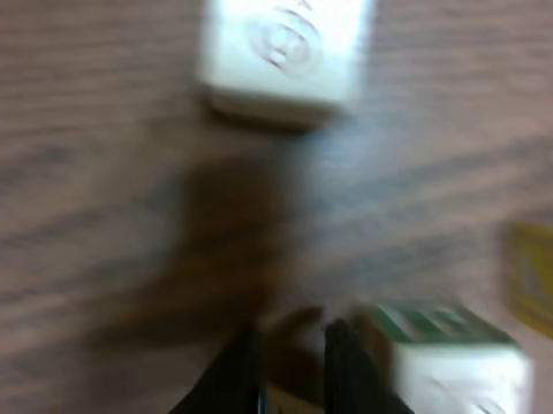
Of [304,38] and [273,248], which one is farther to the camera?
[273,248]

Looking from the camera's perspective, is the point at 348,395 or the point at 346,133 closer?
the point at 348,395

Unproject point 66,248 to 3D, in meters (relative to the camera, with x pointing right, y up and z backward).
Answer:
(-0.059, -0.012, -0.107)

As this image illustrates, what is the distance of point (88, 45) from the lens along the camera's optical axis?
10.3 cm

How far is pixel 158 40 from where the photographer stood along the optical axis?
4.07 inches

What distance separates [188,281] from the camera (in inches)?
4.25

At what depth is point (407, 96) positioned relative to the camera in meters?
0.105

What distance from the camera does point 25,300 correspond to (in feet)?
0.352

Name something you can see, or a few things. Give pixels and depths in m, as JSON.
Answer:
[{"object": "green-topped cube", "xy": [447, 344], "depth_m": 0.084}]

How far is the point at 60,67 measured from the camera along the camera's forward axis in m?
0.103

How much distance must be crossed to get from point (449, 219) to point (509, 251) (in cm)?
2.1

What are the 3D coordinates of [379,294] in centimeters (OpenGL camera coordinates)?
(3.0, -2.6, -10.9)

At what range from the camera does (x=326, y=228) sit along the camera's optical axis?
0.353ft

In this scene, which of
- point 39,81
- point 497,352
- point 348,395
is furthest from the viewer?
point 39,81

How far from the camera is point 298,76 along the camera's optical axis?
75 millimetres

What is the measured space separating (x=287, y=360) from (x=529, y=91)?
4.17 inches

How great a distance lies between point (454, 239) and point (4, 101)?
0.133 metres

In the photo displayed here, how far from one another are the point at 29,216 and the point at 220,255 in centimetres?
5.4
